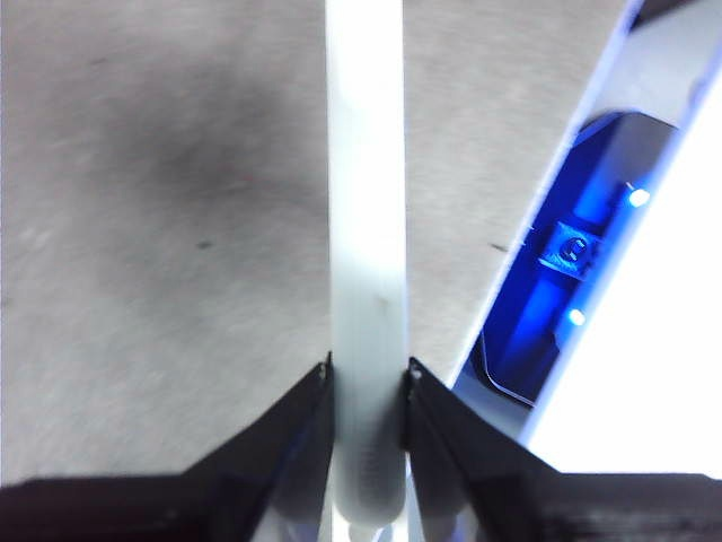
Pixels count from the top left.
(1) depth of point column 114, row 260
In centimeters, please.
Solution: 29.0
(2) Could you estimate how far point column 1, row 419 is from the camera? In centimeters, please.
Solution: 30.1
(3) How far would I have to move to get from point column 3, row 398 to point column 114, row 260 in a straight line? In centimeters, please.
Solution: 10.7
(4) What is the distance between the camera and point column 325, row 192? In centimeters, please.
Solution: 27.3
